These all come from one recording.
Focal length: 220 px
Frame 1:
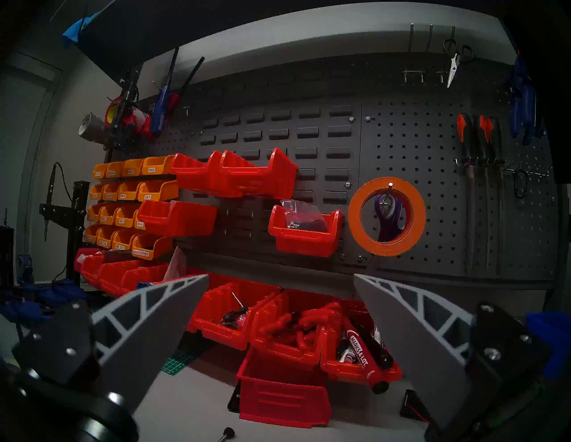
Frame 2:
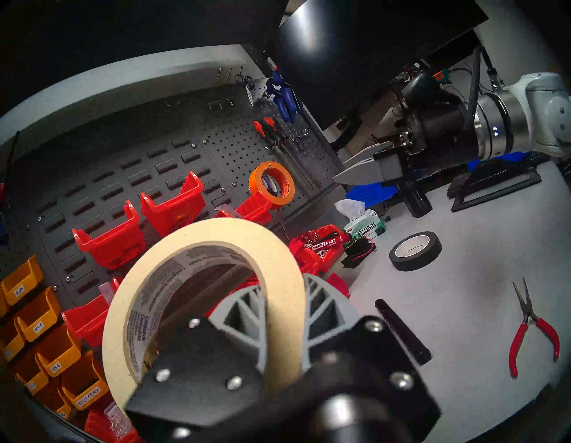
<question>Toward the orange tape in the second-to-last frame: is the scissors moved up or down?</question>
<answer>Down</answer>
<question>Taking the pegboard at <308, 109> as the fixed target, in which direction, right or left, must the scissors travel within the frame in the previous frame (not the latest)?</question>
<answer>Left</answer>
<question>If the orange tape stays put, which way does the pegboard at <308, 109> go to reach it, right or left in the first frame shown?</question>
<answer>Right</answer>
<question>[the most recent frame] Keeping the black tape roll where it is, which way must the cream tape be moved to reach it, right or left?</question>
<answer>Right</answer>
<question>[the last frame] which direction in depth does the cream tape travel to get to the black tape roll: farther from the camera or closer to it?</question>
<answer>Farther</answer>
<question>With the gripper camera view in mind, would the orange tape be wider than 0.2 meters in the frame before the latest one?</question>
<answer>No</answer>
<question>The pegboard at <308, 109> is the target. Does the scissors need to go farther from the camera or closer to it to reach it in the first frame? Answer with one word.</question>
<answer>Farther</answer>
